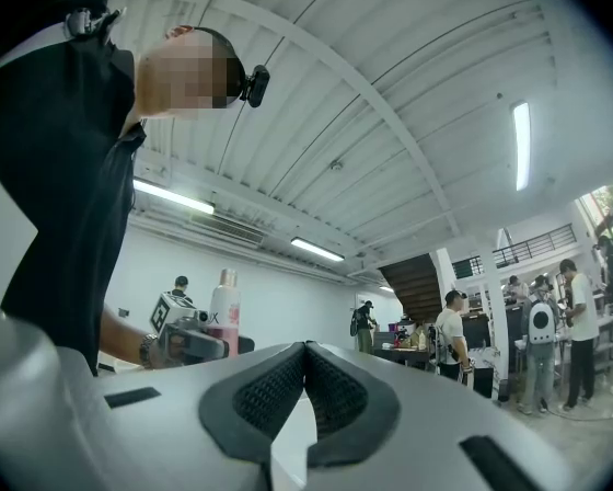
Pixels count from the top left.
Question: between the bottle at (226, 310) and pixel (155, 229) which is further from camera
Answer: pixel (155, 229)

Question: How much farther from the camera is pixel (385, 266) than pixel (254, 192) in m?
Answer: 1.81 metres

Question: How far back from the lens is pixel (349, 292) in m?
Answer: 4.75 metres

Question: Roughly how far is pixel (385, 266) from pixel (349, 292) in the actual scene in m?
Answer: 1.39 metres

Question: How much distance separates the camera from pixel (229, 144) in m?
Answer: 1.52 metres

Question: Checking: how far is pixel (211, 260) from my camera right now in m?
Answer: 2.99 metres

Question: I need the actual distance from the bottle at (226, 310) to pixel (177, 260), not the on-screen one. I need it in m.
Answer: 3.33 metres

